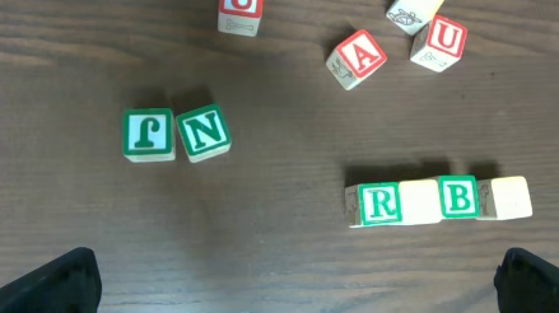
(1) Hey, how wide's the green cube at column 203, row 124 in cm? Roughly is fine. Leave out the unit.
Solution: 3
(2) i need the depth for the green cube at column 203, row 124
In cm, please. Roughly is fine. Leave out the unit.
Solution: 27
